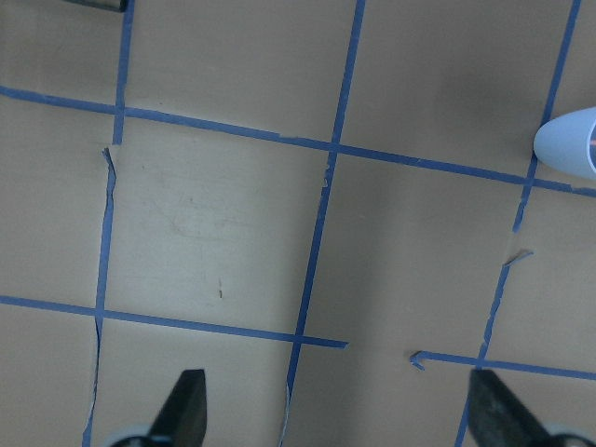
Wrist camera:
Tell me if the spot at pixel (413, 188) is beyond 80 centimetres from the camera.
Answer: Nope.
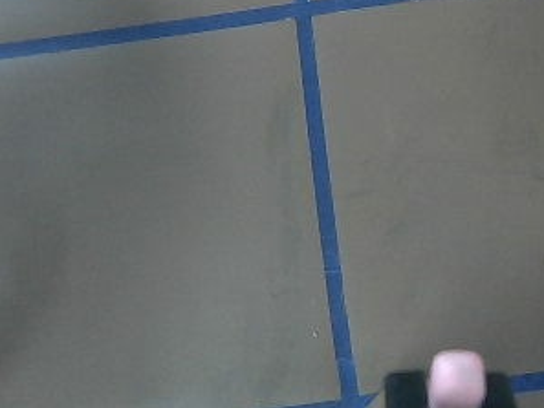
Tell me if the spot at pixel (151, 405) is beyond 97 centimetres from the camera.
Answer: Nope.
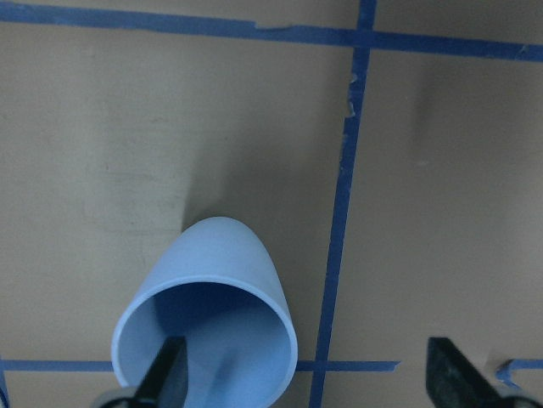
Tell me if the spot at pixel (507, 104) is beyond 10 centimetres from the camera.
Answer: Yep.
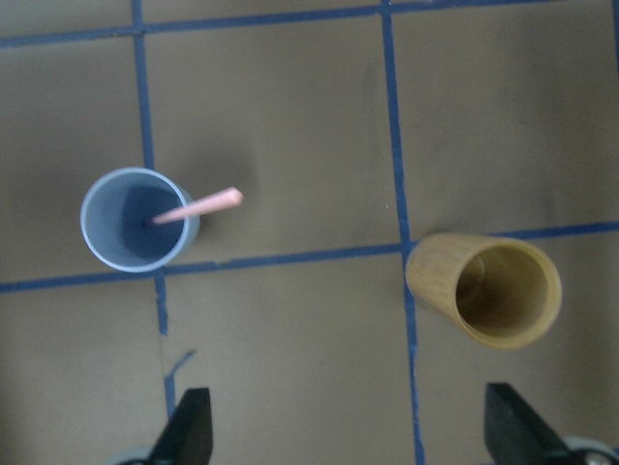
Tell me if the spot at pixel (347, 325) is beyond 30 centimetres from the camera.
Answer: Yep.
